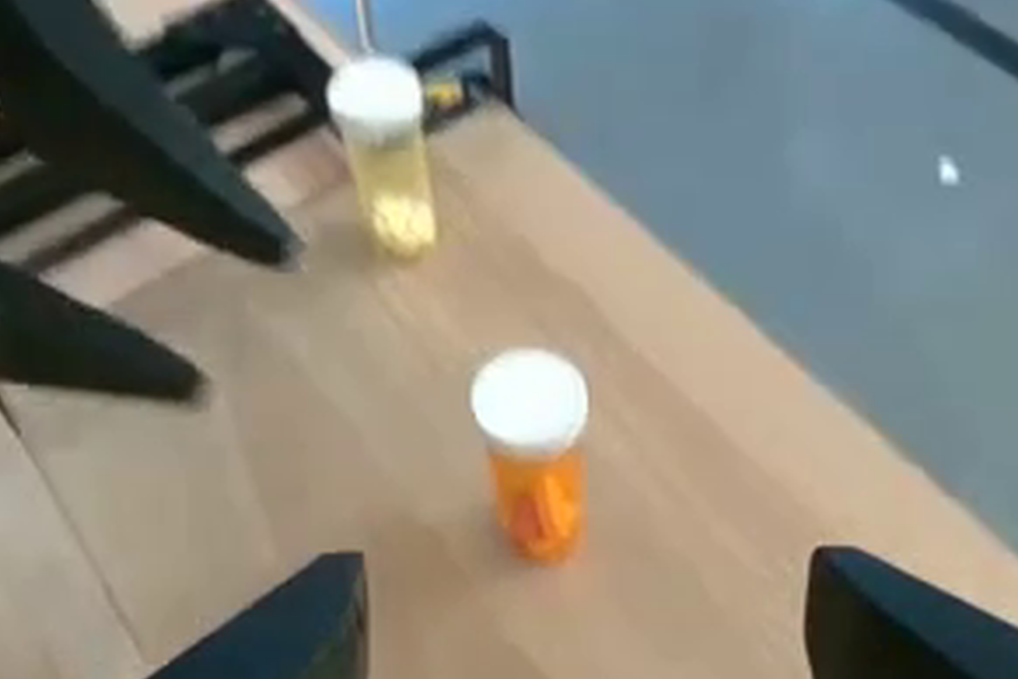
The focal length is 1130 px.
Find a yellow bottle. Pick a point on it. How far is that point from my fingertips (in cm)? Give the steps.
Where the fingertips would meet: pixel (609, 592), depth: about 10.9 cm
Yellow bottle: pixel (372, 85), depth: about 33.0 cm
Ahead = object depth - fingertip depth = 33.0 - 10.9 = 22.1 cm
Right of the fingertips: about -4.8 cm
Down from the fingertips: about -11.0 cm
Straight-line distance = sqrt(ahead^2 + right^2 + down^2) = sqrt(22.1^2 + (-4.8)^2 + (-11.0)^2) = 25.1 cm
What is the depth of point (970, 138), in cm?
175.5
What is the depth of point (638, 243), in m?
0.362
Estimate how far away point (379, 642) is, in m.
0.291
